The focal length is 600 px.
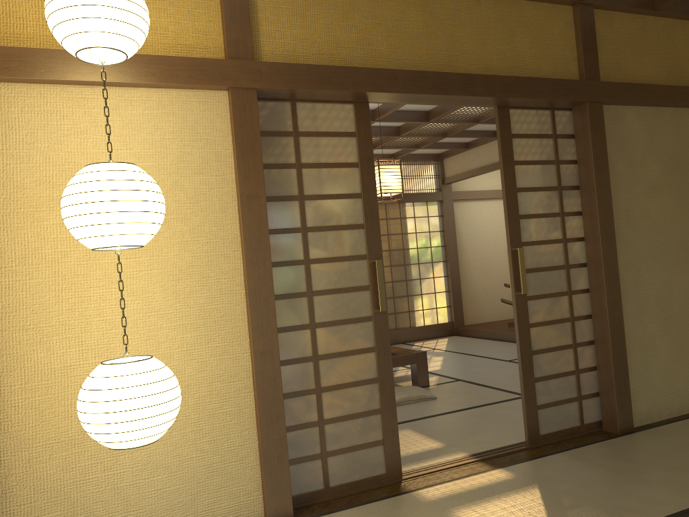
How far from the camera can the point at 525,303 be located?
392cm

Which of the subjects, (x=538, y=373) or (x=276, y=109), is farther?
(x=538, y=373)

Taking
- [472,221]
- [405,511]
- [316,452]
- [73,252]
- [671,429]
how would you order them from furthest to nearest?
1. [472,221]
2. [671,429]
3. [316,452]
4. [405,511]
5. [73,252]

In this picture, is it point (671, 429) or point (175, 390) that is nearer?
point (175, 390)

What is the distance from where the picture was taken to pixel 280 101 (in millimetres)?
3321

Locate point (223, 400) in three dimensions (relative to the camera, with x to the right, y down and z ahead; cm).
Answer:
(-61, 71, 300)

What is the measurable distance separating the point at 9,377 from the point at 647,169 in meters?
4.16

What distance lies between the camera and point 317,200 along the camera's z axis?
3391mm

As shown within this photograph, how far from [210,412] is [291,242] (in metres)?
1.00

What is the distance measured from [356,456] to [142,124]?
2.13 m

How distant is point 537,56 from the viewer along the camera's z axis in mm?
3914

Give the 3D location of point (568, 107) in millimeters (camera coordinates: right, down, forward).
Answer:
(1540, -1040, 4107)

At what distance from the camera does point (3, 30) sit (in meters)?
2.69

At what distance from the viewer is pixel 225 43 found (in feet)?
10.00

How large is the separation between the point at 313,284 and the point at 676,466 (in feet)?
7.37

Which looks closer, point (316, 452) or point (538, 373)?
point (316, 452)

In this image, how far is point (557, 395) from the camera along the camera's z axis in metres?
4.01

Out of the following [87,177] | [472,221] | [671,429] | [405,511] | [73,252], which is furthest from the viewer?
[472,221]

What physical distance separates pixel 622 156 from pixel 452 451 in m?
2.34

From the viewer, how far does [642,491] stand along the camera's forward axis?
3013mm

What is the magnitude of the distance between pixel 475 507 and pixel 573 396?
4.71 feet

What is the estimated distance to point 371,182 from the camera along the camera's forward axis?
11.5ft

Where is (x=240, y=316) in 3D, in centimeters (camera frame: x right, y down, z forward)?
(-53, 30, 305)
